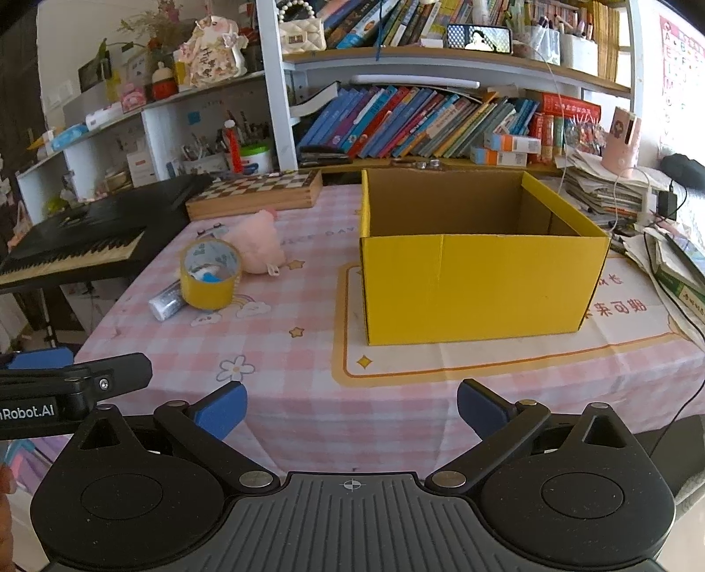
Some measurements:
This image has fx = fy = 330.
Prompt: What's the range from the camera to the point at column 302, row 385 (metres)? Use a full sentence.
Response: Relative to the camera, the point at column 302, row 385 sits at a depth of 0.288 m.

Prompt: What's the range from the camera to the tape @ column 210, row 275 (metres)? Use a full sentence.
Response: Relative to the camera, the tape @ column 210, row 275 sits at a depth of 0.385 m.

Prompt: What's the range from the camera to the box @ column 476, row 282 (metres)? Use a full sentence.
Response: Relative to the camera, the box @ column 476, row 282 sits at a depth of 0.268 m.

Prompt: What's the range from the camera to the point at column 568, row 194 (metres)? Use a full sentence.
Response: Relative to the camera, the point at column 568, row 194 sits at a depth of 0.628 m.

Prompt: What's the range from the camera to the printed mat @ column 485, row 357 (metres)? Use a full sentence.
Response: Relative to the camera, the printed mat @ column 485, row 357 sits at a depth of 0.295 m.

